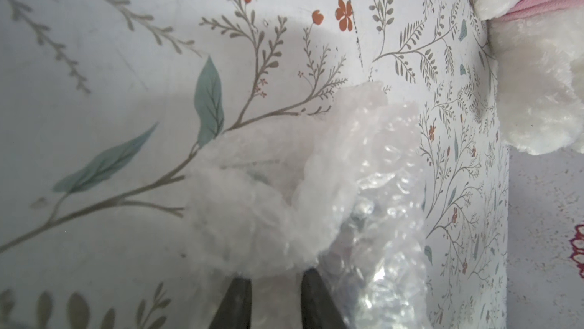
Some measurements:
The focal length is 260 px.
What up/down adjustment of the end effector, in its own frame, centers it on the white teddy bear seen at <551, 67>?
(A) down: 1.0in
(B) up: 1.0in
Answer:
(B) up: 1.0in
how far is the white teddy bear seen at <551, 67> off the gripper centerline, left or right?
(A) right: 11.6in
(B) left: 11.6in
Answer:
(A) right: 11.6in
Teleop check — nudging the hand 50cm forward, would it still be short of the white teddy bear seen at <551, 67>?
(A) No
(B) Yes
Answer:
(A) No
